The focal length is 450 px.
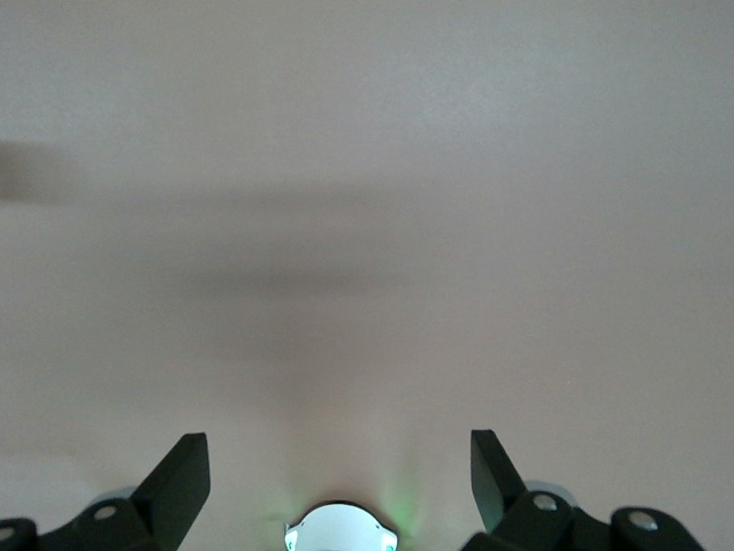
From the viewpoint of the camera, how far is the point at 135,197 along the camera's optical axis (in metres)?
0.597

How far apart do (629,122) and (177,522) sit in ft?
2.017

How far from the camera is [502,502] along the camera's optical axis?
0.374ft

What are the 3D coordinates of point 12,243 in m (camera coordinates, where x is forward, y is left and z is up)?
(0.624, 0.500, 0.045)

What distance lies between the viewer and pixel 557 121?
0.542 m

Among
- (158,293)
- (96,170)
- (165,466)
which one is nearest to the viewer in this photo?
(165,466)

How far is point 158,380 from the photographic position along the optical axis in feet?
2.234

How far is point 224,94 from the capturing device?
0.552 meters

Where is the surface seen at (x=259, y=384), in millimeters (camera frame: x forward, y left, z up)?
(675, 163, -166)

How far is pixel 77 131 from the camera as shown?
22.58 inches

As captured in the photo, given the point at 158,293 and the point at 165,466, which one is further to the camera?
the point at 158,293

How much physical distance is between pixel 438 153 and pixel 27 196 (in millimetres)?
557

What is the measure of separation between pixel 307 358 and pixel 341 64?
0.400 metres

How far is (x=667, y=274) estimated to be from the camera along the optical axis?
23.37 inches

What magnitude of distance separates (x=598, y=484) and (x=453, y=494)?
0.757ft

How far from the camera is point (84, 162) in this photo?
58.5cm

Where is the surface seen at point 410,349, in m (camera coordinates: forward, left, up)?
(0.645, -0.062, -0.107)

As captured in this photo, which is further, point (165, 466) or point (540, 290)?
point (540, 290)

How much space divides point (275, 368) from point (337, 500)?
0.261m

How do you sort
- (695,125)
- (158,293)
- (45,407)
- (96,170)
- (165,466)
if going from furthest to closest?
(45,407), (158,293), (96,170), (695,125), (165,466)

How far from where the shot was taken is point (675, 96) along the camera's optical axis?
0.527 metres

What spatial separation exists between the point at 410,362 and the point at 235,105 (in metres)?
0.421
